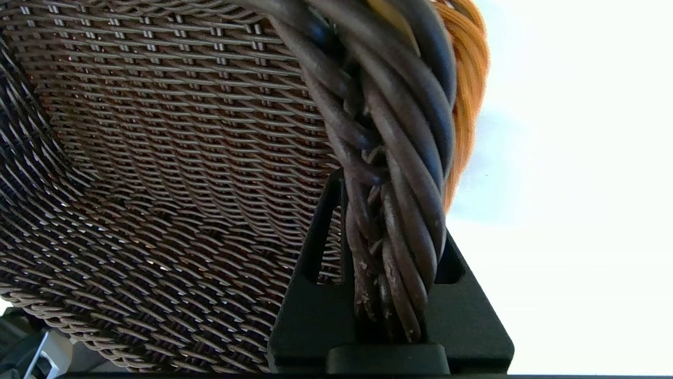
Query: In this picture, how far from the camera is the bright white table at <568, 210>?
Result: ~24.8 centimeters
Query: How much extra depth does the spot at <549, 157> have over the spot at <583, 71>?
Result: ~3.1 centimeters
Query: Is the spot at <565, 280> in front of the spot at <619, 126>, as seen from the camera? Return a boolean.
Result: false
Query: What distance is the spot at <591, 269> from the camera at?
Result: ~26.3 centimeters
